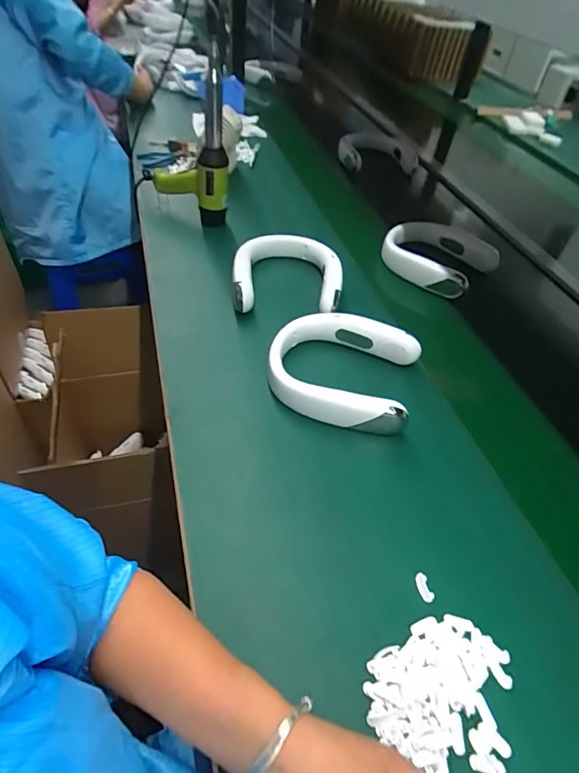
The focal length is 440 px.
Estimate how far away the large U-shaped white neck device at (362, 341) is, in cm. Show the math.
Opposite edges: (267, 356), (420, 356)
Physical size: about 21.9 cm
Size in pixels = 420 - 267 = 153 px
Distance from the camera = focal length * physical size / size in pixels = 440 * 21.9 / 153 = 63.0 cm
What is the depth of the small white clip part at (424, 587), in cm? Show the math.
Opposite edges: (417, 572), (430, 603)
Physical size: about 3.6 cm
Size in pixels = sqrt((430 - 417)^2 + (603 - 572)^2) = 34 px
Distance from the camera = focal length * physical size / size in pixels = 440 * 3.6 / 34 = 46.6 cm
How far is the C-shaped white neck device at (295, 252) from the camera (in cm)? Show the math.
Opposite edges: (232, 274), (343, 274)
Physical size: about 19.1 cm
Size in pixels = 343 - 232 = 111 px
Distance from the camera = focal length * physical size / size in pixels = 440 * 19.1 / 111 = 75.7 cm
